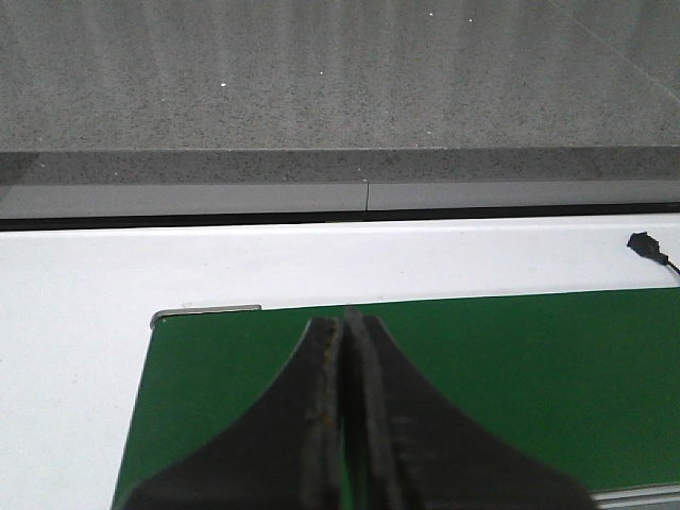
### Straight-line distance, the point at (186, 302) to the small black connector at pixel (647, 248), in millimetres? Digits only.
471

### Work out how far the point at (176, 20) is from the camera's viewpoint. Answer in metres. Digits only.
0.792

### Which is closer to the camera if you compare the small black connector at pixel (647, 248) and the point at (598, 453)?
point at (598, 453)

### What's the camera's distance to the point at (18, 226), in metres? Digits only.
0.562

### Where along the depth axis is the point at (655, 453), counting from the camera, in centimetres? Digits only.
30.8

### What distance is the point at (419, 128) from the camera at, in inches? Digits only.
22.0

